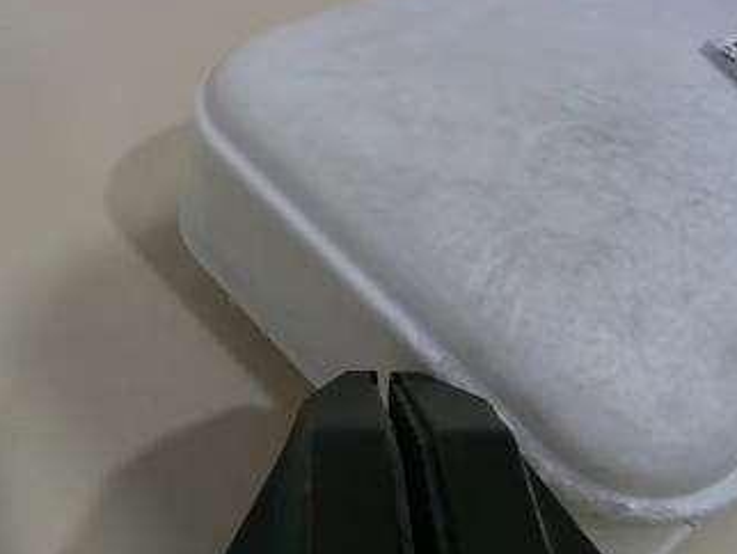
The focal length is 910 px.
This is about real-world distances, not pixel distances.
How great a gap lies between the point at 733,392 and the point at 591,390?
16 millimetres

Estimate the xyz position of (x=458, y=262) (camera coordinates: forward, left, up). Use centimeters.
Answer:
(9.8, -1.0, 0.1)

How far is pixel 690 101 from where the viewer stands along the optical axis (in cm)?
12.5

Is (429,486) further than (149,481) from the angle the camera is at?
No

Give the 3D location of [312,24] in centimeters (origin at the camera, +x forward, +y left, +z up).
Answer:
(12.1, 0.8, 3.3)

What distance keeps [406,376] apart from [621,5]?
0.080 metres

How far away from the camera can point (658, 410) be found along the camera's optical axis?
0.091 m

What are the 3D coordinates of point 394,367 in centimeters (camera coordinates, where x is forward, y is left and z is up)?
(9.9, -0.3, -1.0)

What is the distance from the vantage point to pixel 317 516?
0.066 m

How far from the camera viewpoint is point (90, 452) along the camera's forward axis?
0.107 meters

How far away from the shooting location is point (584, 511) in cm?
9.0

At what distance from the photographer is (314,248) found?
0.333 feet

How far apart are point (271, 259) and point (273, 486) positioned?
4.0 centimetres

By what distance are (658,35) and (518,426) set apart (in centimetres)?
7.1

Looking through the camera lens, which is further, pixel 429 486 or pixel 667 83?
pixel 667 83

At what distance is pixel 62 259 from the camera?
124 mm

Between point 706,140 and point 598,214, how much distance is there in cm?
2.4

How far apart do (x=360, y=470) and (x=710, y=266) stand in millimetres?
55

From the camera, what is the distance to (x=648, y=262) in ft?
0.341

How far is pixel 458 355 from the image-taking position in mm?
94
